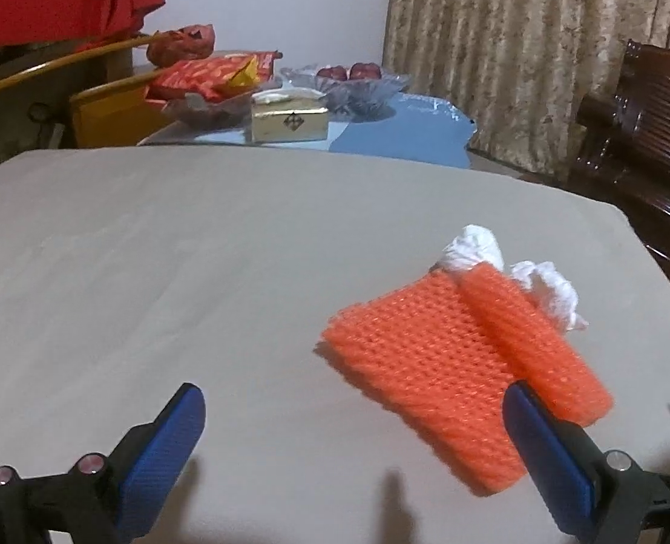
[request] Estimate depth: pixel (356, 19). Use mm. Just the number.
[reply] 1926
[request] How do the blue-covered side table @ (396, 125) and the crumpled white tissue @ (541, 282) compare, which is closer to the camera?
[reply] crumpled white tissue
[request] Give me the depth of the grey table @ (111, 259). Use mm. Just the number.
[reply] 300
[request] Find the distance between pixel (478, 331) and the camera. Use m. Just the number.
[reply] 0.226
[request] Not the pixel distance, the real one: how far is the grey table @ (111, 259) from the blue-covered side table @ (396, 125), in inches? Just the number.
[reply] 22.2
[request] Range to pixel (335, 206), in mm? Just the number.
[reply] 388
